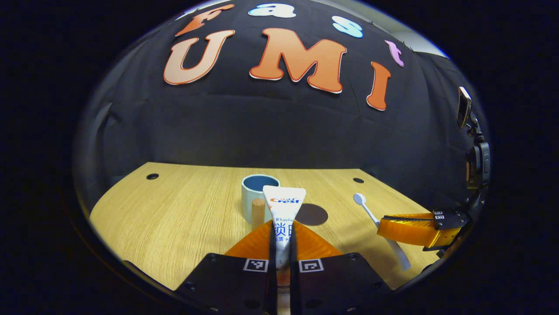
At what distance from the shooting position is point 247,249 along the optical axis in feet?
0.244

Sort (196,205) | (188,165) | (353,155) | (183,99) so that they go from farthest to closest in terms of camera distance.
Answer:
(353,155)
(188,165)
(183,99)
(196,205)

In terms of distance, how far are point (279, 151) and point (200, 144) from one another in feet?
1.120

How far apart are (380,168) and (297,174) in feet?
2.144

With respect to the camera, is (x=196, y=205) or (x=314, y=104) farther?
(x=314, y=104)

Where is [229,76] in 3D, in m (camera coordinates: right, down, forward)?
(-0.185, -0.352, 0.406)

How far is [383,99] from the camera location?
0.532m

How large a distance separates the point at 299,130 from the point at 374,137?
1.506ft

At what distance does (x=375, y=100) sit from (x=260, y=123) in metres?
0.596

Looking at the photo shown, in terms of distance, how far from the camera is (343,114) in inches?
21.78

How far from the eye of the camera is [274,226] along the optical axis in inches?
4.35

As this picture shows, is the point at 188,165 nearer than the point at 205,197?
No

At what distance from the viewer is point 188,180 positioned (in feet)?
1.343

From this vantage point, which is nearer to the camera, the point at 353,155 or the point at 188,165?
the point at 188,165

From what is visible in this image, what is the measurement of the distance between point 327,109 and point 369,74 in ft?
1.159

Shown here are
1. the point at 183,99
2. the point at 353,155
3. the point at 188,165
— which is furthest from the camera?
the point at 353,155

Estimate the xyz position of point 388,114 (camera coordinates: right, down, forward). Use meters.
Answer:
(0.633, -0.301, 0.587)

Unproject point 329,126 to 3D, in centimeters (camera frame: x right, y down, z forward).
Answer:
(22.3, -17.4, 57.8)

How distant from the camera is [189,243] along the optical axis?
6.99 inches

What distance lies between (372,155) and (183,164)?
1.017m

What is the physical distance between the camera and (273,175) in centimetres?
54.5

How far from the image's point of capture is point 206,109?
0.449 m

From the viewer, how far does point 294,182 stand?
506 mm
